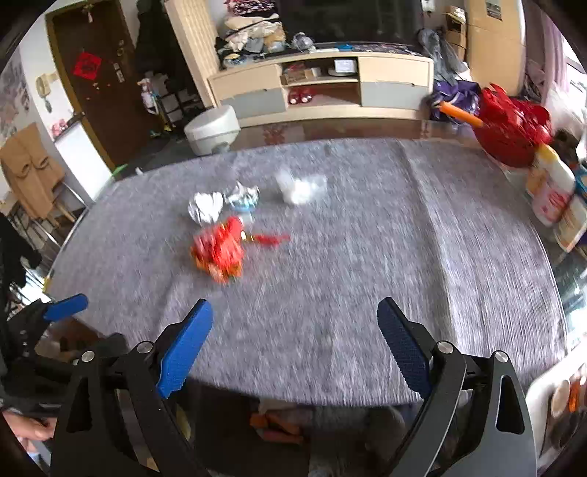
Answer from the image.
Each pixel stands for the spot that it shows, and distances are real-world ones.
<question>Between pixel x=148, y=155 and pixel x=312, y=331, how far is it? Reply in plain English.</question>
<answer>The distance of pixel x=312, y=331 from pixel x=148, y=155 is about 215.2 cm.</answer>
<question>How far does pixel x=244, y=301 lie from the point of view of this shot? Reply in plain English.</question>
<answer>The camera sees pixel x=244, y=301 at a depth of 22.2 cm.</answer>
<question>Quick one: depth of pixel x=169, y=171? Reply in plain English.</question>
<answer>The range from the camera to pixel x=169, y=171 is 44.7 cm.</answer>
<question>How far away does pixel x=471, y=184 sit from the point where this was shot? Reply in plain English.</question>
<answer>Along the camera's viewing axis, pixel x=471, y=184 is 26.1 cm out.</answer>
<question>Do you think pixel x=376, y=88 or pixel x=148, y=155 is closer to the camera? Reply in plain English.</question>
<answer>Weighing pixel x=376, y=88 against pixel x=148, y=155 for camera distance, the nearer is pixel x=376, y=88.</answer>
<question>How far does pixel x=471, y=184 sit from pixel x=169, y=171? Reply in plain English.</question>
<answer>Measured in 3D, the distance from pixel x=169, y=171 to pixel x=471, y=184 is 59.5 cm.</answer>
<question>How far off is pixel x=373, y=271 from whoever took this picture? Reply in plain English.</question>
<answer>The z-distance from the camera to pixel x=373, y=271 is 21.6 cm.</answer>
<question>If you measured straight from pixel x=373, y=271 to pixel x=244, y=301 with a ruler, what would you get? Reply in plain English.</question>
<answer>The direct distance between pixel x=373, y=271 and pixel x=244, y=301 works out to 13.4 cm.</answer>
